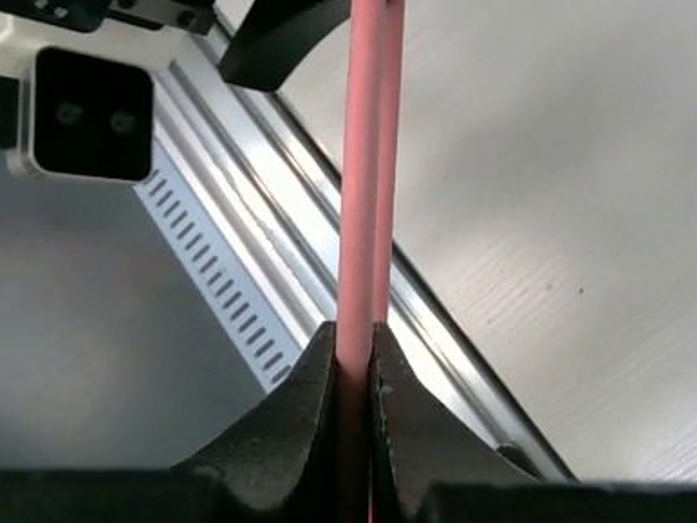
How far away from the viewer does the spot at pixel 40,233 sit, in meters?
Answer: about 0.587 meters
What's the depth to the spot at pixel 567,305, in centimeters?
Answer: about 42.6 centimeters
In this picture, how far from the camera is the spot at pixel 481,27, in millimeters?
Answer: about 459 millimeters
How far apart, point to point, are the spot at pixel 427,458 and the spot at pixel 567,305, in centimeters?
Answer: about 36.9 centimeters
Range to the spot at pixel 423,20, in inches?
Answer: about 18.7 inches
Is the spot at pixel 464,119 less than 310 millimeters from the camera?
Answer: no
